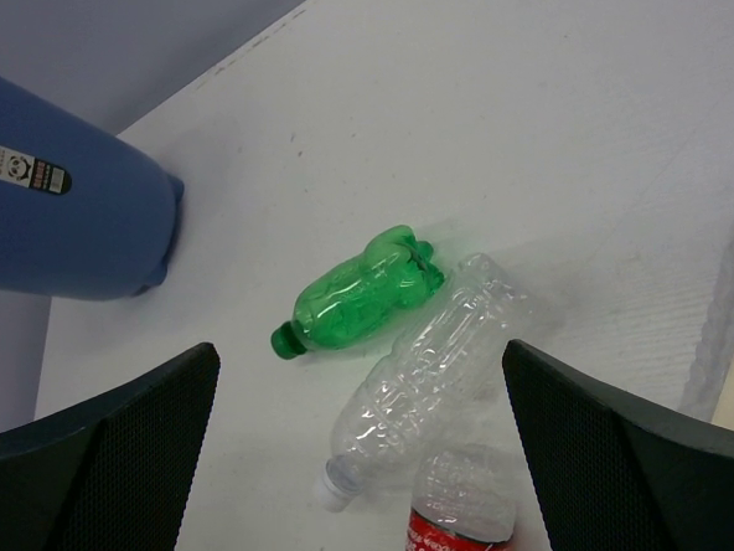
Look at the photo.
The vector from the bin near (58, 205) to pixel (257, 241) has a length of 7.8 in.
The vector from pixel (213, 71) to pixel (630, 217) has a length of 22.5 in.
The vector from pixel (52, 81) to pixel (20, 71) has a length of 1.6 in.
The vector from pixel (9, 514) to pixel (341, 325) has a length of 12.4 in.
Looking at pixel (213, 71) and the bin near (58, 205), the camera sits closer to the bin near (58, 205).
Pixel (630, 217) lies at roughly 12.2 in from the camera.
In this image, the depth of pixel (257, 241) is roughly 20.6 in.
